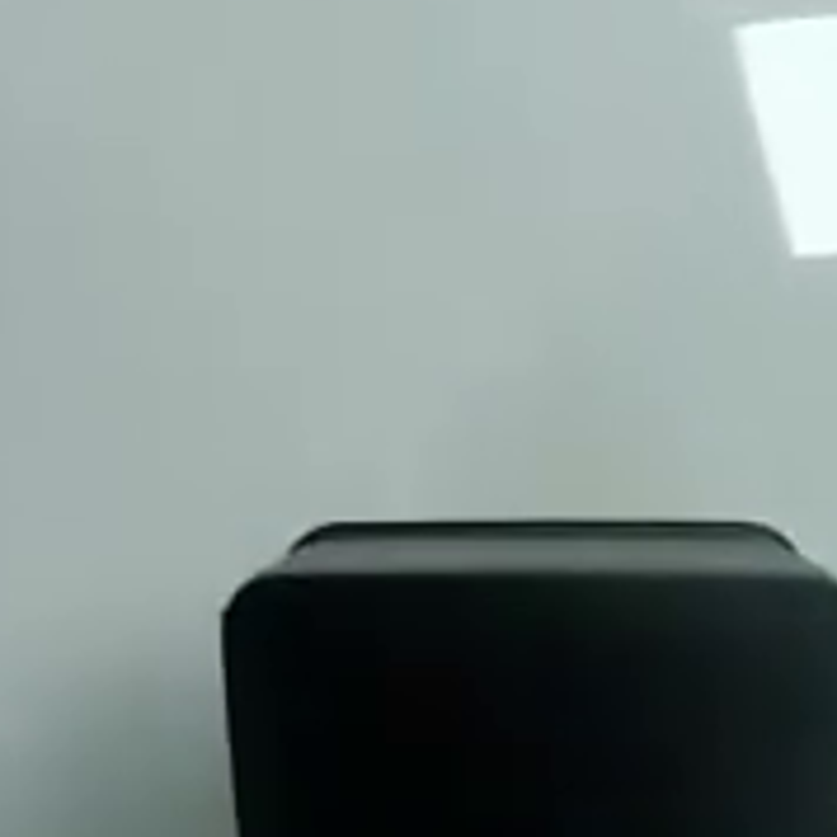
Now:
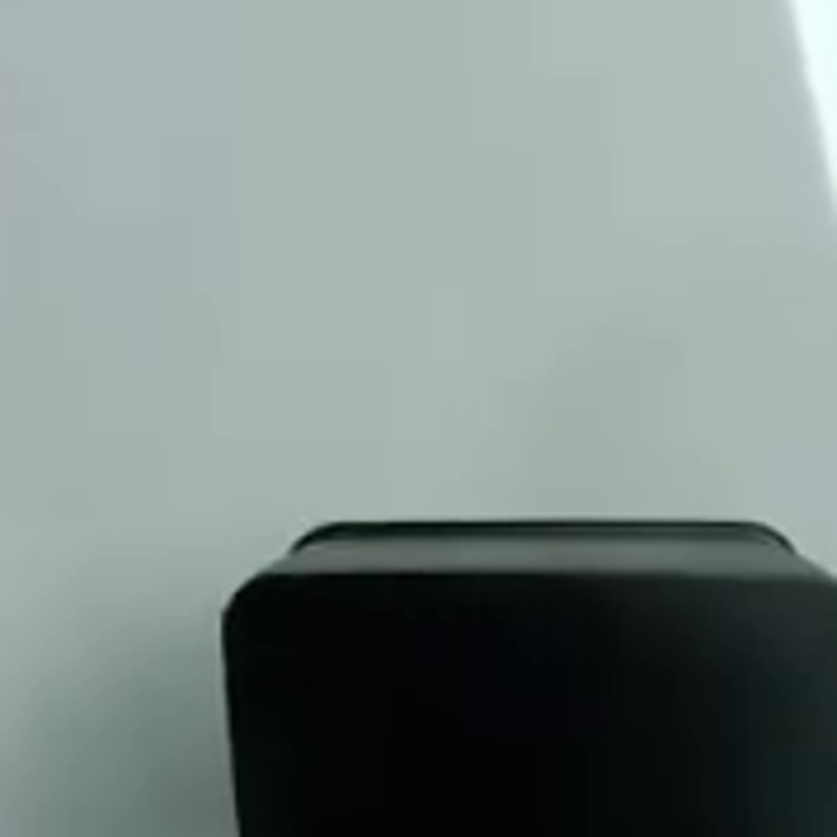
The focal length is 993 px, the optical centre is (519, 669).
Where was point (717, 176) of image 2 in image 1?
[679, 219]
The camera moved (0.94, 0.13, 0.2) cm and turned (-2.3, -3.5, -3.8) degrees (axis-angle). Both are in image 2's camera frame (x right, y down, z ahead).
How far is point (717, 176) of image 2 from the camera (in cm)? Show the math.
In image 1: (679, 219)
Lens distortion: too large to triangulate
Depth ≈ 15.6 cm
